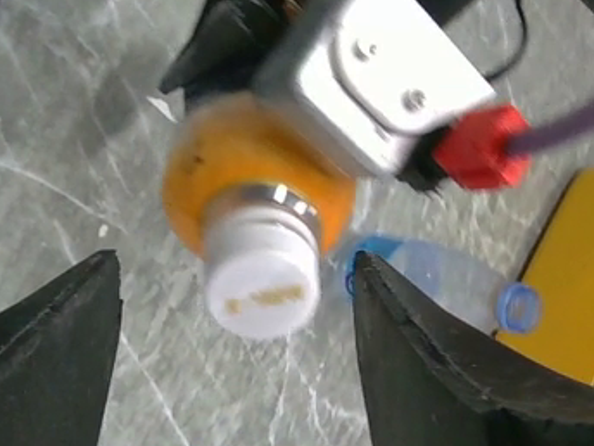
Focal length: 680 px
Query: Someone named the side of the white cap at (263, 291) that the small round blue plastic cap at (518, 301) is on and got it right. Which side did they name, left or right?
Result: Right.
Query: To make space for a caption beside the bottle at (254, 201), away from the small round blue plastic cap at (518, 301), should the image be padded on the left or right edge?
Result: Left.
